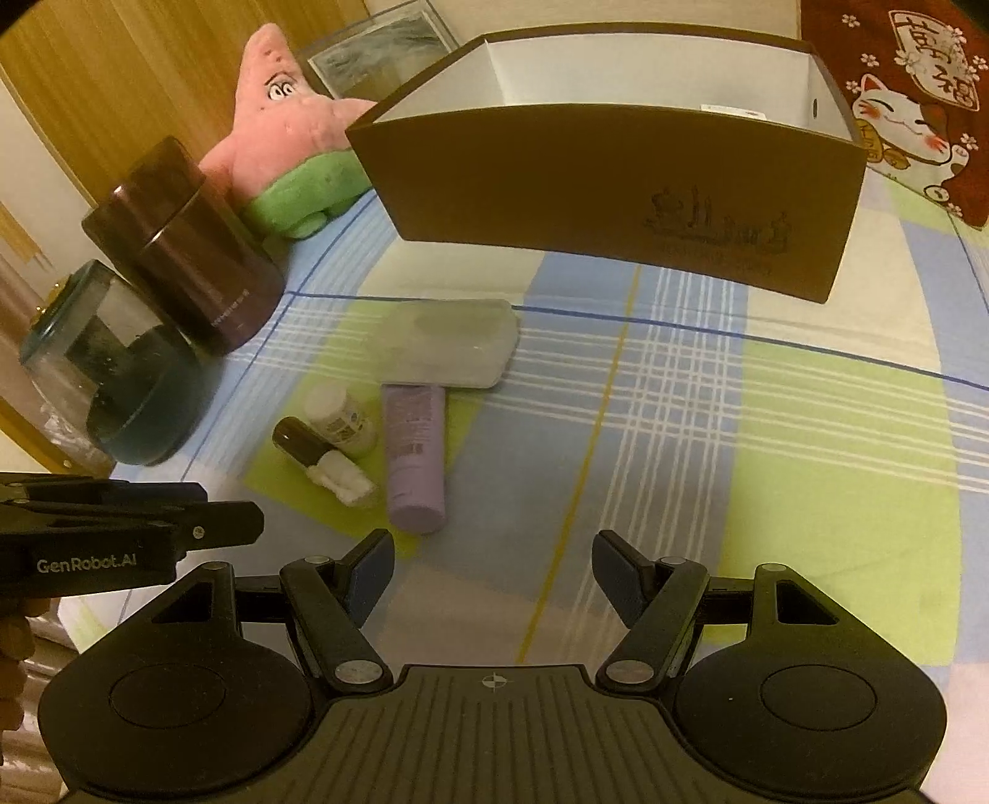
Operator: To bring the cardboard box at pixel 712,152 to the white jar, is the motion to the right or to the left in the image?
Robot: Left.
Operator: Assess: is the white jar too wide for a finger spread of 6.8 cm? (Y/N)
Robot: N.
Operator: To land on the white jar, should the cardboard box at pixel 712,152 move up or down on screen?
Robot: Down.
